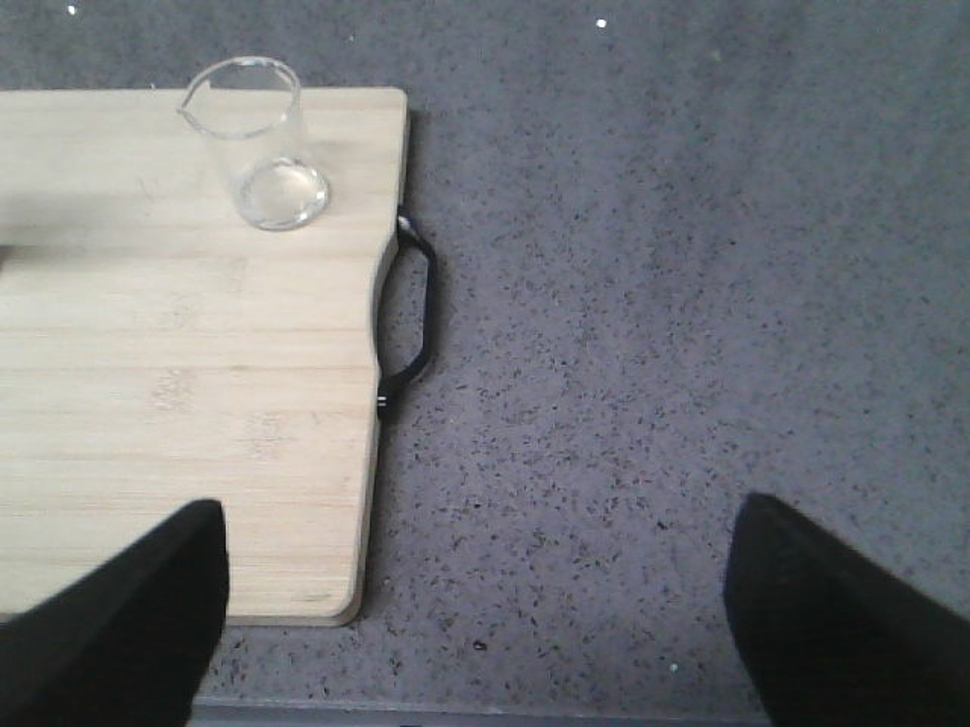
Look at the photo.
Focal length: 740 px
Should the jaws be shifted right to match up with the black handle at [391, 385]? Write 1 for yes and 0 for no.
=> 0
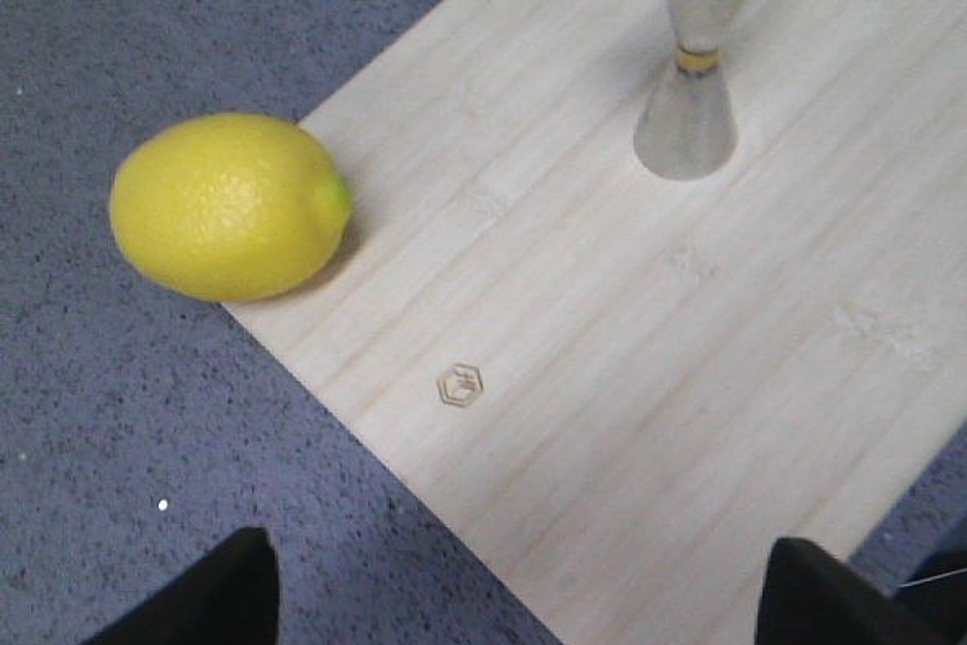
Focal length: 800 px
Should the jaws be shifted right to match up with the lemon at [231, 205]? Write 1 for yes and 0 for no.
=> 0
